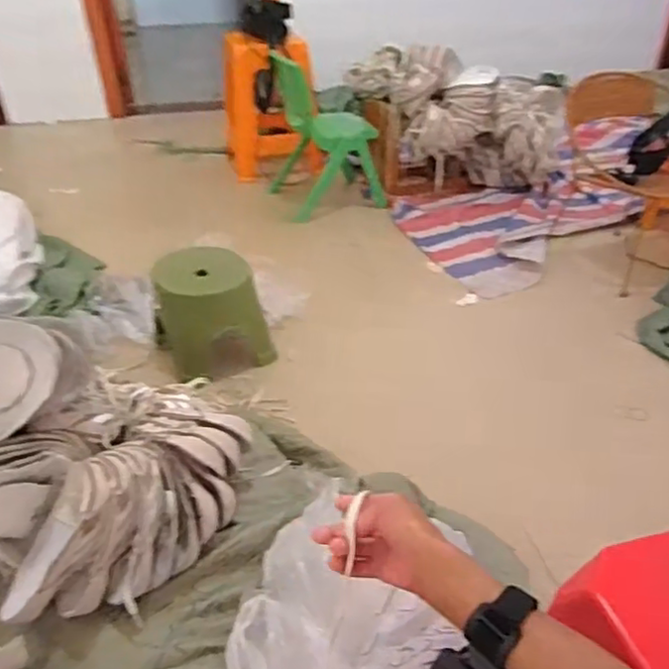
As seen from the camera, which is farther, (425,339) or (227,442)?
(425,339)

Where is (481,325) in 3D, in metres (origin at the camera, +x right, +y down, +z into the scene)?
(0.431, -0.014, 1.912)

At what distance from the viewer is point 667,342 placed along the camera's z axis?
5.453 feet

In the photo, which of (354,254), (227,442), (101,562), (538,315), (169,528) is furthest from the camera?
(354,254)

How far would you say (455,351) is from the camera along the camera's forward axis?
5.958 ft

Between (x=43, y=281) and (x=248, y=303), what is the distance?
2.067 ft

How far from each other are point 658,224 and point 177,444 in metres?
1.970

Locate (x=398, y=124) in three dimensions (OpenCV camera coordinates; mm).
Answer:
(243, -749, 2576)

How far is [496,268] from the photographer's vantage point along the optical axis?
2.129m

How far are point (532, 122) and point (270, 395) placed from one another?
1.699 metres

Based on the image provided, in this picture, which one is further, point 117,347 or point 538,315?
point 538,315

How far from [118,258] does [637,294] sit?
5.790 ft

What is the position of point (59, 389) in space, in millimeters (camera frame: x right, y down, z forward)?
(-406, 87, 965)

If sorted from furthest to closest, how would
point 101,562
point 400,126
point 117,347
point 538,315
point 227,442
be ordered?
point 400,126 → point 538,315 → point 117,347 → point 227,442 → point 101,562

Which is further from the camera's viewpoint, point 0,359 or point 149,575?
point 0,359

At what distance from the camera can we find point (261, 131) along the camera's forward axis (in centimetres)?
279.3

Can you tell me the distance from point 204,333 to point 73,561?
903 millimetres

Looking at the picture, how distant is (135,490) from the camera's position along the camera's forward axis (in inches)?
34.05

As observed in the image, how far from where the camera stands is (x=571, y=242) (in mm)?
2145

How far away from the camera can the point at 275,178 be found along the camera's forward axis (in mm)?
2799

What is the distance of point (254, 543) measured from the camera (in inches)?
37.72

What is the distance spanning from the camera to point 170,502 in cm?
89.1

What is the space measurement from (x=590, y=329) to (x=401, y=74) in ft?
3.905
